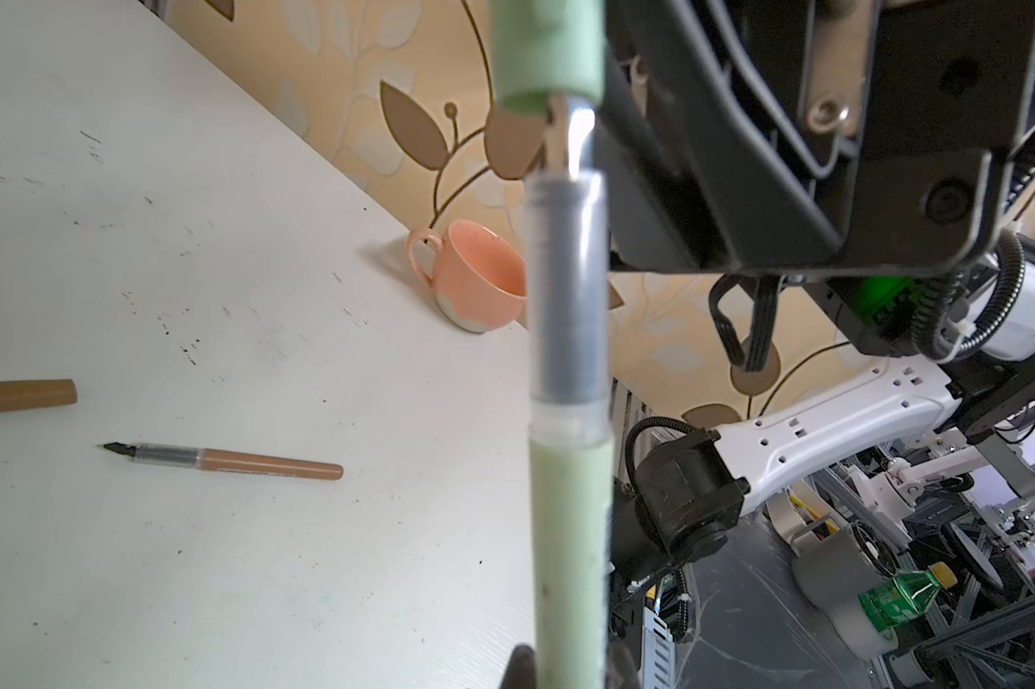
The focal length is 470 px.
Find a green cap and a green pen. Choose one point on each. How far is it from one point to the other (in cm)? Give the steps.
Green cap: at (548, 42), depth ≈ 5.1 cm
Green pen: at (569, 539), depth ≈ 6.4 cm
Gap in the image plane ≈ 5.4 cm
Depth gap = 6.4 - 5.1 = 1.3 cm
Distance = √(gap in the image plane² + depth gap²) = √(5.4² + 1.3²) = 5.6 cm
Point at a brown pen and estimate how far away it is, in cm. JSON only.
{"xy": [226, 462], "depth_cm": 28.6}
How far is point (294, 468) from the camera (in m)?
0.313
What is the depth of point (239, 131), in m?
0.496
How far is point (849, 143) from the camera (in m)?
0.092
